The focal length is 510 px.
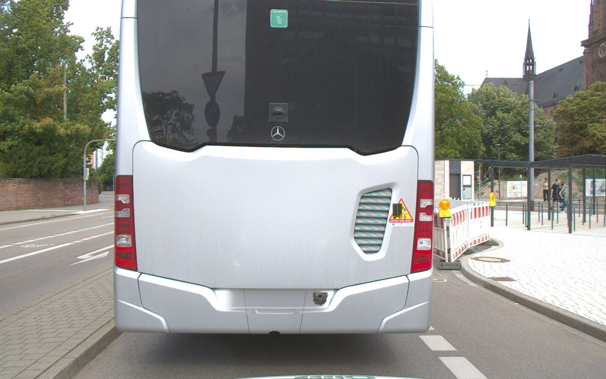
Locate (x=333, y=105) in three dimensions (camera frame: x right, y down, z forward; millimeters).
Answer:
(192, -574, 3804)

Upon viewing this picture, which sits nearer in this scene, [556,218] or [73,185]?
[556,218]

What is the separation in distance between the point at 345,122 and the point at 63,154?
142ft

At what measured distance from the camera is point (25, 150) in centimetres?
3973

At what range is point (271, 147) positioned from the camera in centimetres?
393

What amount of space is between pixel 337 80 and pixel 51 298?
5036 millimetres

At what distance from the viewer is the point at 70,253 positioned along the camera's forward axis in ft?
41.7

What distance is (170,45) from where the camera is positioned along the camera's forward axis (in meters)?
3.85

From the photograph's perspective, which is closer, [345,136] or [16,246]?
[345,136]

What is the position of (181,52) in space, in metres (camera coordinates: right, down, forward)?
(-0.96, -0.98, 3.89)

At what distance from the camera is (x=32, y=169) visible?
39715 millimetres

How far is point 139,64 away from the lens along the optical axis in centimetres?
379

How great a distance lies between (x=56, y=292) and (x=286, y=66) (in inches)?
225

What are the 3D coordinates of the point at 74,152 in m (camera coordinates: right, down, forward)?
(-19.50, -2.69, 42.61)

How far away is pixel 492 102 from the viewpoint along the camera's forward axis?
255 feet

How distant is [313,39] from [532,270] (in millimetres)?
7158

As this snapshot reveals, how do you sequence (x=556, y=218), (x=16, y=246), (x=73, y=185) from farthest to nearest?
(x=73, y=185) → (x=556, y=218) → (x=16, y=246)

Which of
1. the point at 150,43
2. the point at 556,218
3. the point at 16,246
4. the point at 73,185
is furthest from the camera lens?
the point at 73,185

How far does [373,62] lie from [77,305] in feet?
15.1

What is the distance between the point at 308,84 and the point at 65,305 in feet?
14.3

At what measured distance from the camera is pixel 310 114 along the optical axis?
3.81 meters

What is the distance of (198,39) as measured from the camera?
3.79m

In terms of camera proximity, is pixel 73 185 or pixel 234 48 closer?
pixel 234 48
